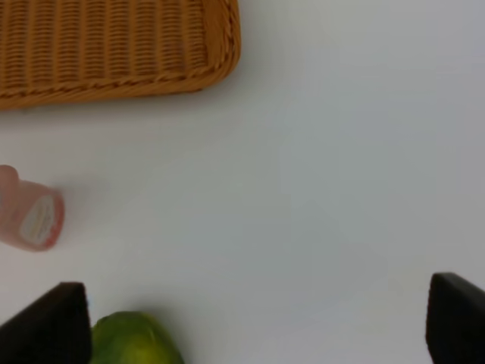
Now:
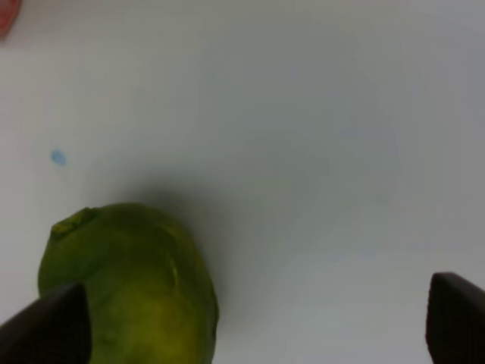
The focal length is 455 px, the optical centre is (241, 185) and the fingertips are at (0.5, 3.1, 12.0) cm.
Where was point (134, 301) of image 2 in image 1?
[132, 352]
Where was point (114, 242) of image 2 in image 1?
[119, 323]
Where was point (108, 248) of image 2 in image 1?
[116, 327]
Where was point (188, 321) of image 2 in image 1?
[162, 361]
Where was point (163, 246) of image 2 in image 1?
[144, 323]
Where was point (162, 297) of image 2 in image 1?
[146, 347]
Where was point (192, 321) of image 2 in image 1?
[165, 361]
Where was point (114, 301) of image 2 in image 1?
[122, 355]
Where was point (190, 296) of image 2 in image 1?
[162, 347]
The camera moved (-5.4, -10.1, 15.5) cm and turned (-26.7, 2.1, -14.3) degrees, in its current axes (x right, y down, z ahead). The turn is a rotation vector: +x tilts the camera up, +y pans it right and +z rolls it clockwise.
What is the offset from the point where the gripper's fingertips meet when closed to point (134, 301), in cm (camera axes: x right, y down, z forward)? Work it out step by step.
Same point in image 1: (132, 352)
Lens distortion: small
Corrected for the turn = (132, 352) rotated by (26.7, -2.1, 14.3) degrees = (109, 103)
Disparity in y = 103 - 301 = -198 px
Pixels from centre = 103 - 185 = -82 px
Depth = (focal length * move down - pixels from centre * move ahead) / disparity = (455 * (-10.1) - (-82) * 15.5) / (-198) = (-4595.5 - (-1271)) / (-198) = -3324.5 / (-198) = 16.8 cm
Right of the camera = (x - centre x) * depth / focal length = (134 - 241) * 16.8 / 455 = -4.0 cm
Down from the camera = (y - centre y) * depth / focal length = (301 - 185) * 16.8 / 455 = 4.3 cm
Offset = (right, down, depth) - fingertips = (-4.0, 4.3, 16.8) - (0.5, 3.1, 12.0) = (-4.5, 1.2, 4.8) cm
Between the fingers? no
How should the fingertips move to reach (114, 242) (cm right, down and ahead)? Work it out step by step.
Same point in image 1: (119, 323)
Lens distortion: small
Corrected for the turn = (119, 323) rotated by (26.7, -2.1, 14.3) degrees = (99, 72)
Disparity in y = 72 - 242 = -170 px
Pixels from centre = 72 - 185 = -113 px
Depth = (focal length * move down - pixels from centre * move ahead) / disparity = (455 * (-10.1) - (-113) * 15.5) / (-170) = (-4595.5 - (-1751.5)) / (-170) = -2844 / (-170) = 16.7 cm
Right of the camera = (x - centre x) * depth / focal length = (114 - 241) * 16.7 / 455 = -4.7 cm
Down from the camera = (y - centre y) * depth / focal length = (242 - 185) * 16.7 / 455 = 2.1 cm
Offset = (right, down, depth) - fingertips = (-4.7, 2.1, 16.7) - (0.5, 3.1, 12.0) = (-5.2, -1.0, 4.7) cm
Between the fingers? no
